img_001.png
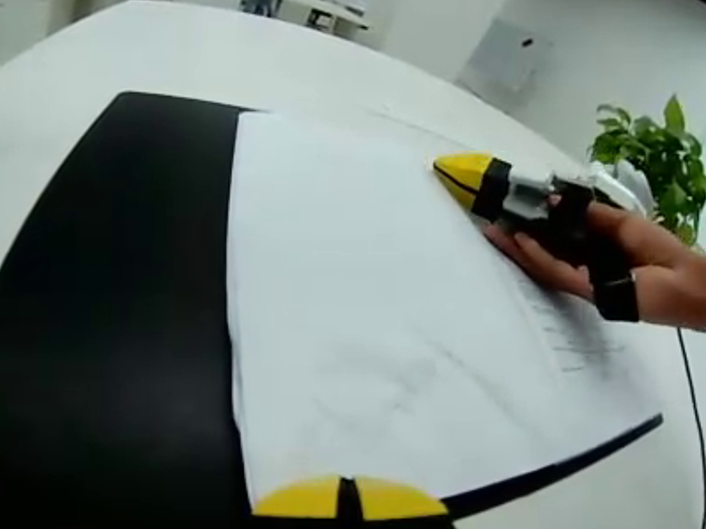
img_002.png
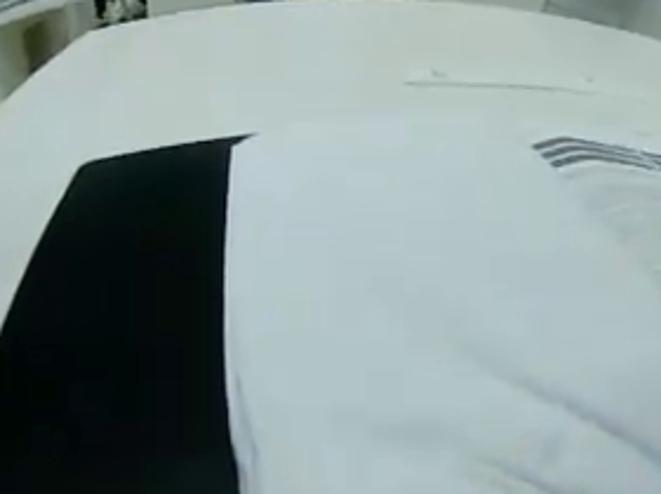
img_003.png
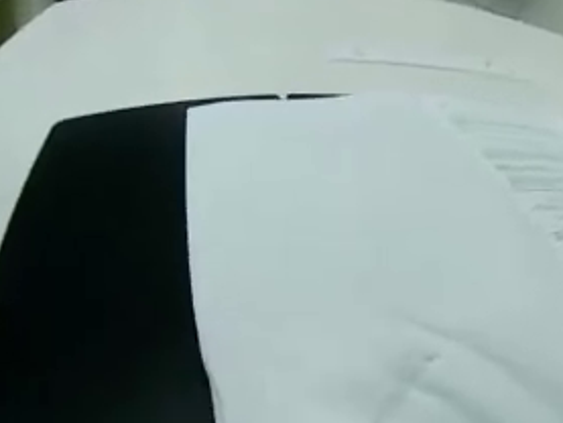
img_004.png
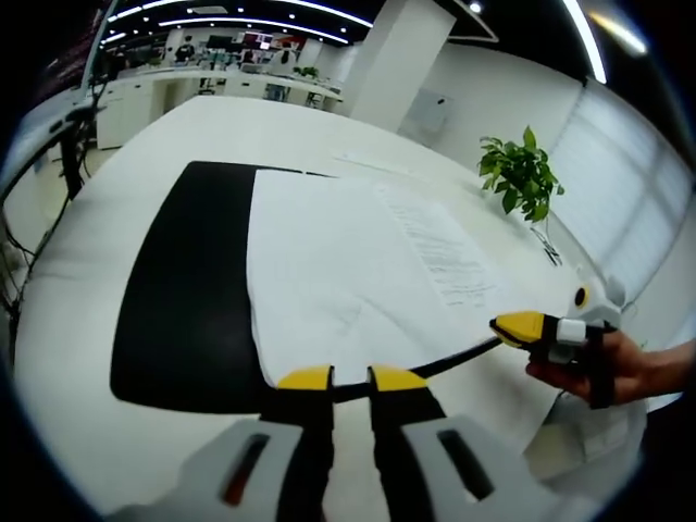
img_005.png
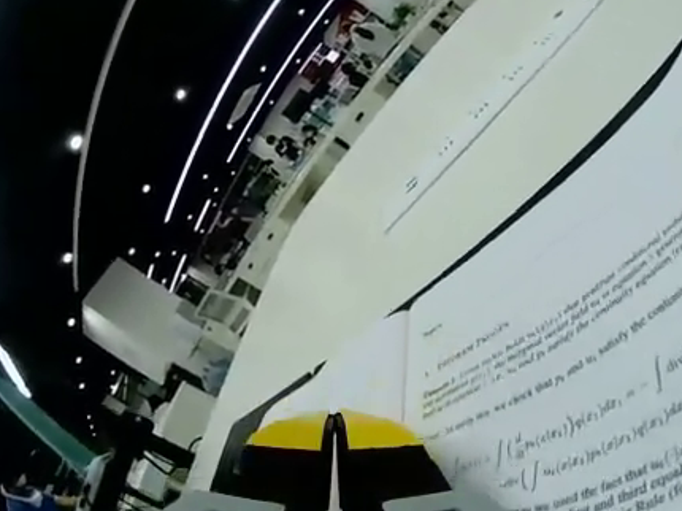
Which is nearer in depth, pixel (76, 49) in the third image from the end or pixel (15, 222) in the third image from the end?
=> pixel (15, 222) in the third image from the end
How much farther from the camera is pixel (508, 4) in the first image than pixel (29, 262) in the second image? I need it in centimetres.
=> 259 centimeters
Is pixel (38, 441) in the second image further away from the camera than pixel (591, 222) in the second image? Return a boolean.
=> false
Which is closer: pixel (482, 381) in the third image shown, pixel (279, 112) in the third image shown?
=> pixel (482, 381) in the third image shown
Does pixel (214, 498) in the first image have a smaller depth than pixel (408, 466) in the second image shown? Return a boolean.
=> true
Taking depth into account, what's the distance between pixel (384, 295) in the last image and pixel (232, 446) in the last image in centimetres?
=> 23 centimeters
